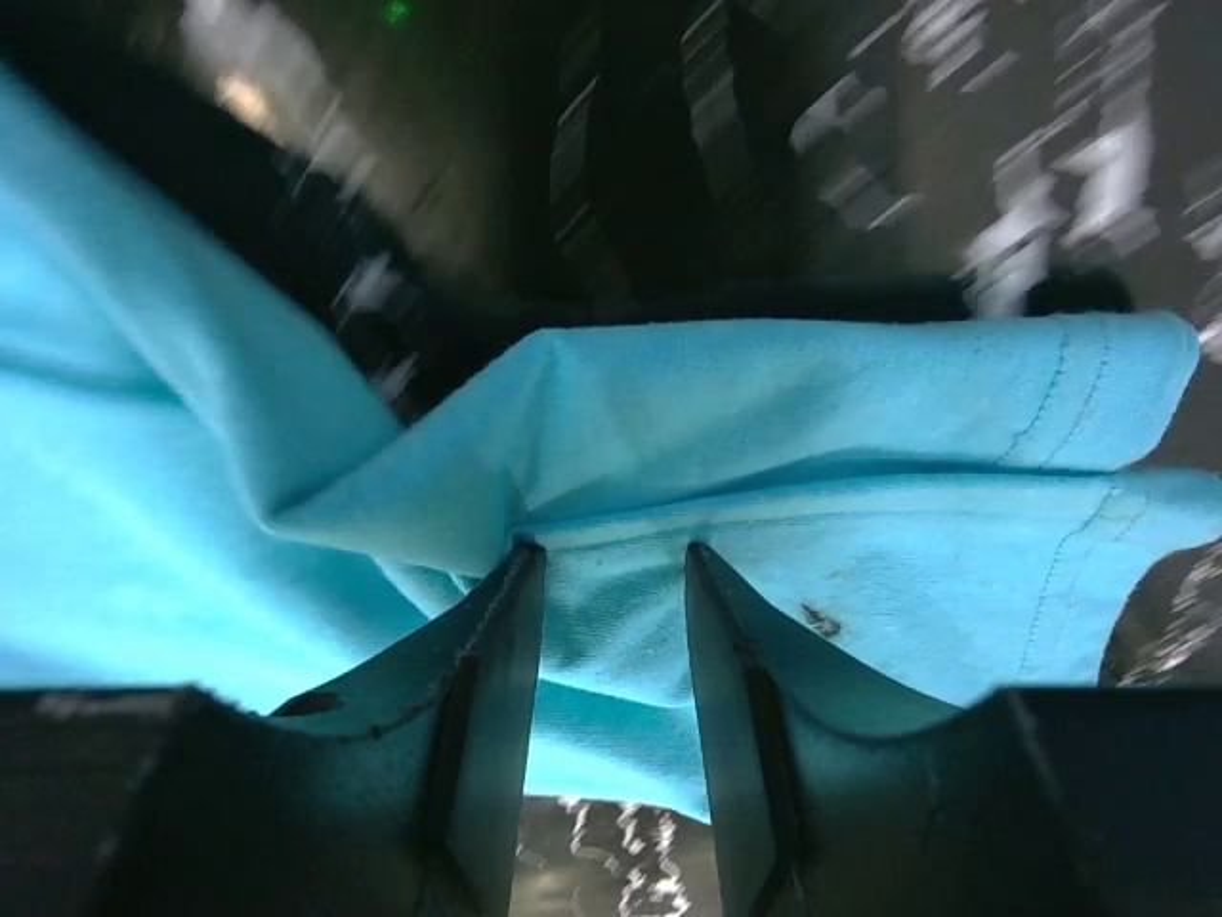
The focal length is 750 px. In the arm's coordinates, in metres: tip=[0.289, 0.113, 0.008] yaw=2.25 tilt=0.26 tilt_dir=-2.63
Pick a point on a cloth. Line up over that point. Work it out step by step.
Cloth: at (226, 520)
Spot straight below the gripper: (609, 564)
Gap right in the image ≈ -0.068 m
Gap up in the image ≈ 0.019 m
Image right, in the arm's axes = (cos(yaw), sin(yaw)) = (cos(2.25), sin(2.25)) = (-0.628, 0.778)
Image up, in the arm's axes = (-sin(yaw), cos(yaw)) = (-0.778, -0.628)
Move = gap right × image right + gap up × image up = -0.068 × (-0.628, 0.778) + 0.019 × (-0.778, -0.628) = (0.028, -0.065) m
Target = tip + move = (0.289, 0.113) + (0.028, -0.065) = (0.317, 0.048) m
Distance to move = √(0.028² + (-0.065)²) = 0.071 m
Lined up to begin with (within 0.02 m)? 0.071 ≥ 0.02, so no
